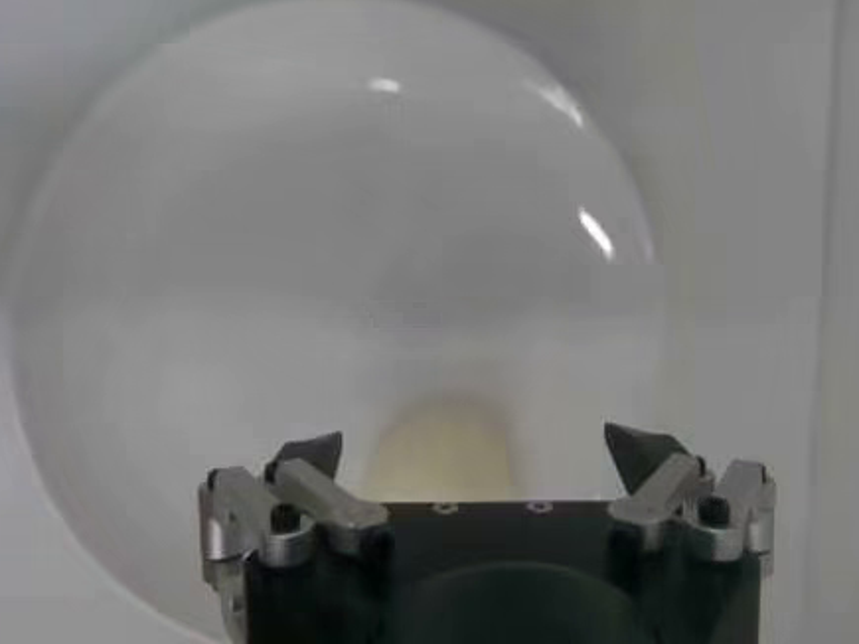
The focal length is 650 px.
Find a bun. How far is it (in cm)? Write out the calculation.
Position in the image: (443, 453)
Edge pixels: (376, 449), (510, 449)
Apparent size = 510 - 376 = 134 px
Actual size ≈ 7.3 cm
Depth = focal length * actual size / apparent size = 650 * 7.3 / 134 = 35.4 cm
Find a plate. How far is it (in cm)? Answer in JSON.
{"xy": [303, 214], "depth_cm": 31.3}
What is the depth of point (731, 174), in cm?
39.4
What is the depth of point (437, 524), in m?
0.157
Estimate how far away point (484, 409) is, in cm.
34.7
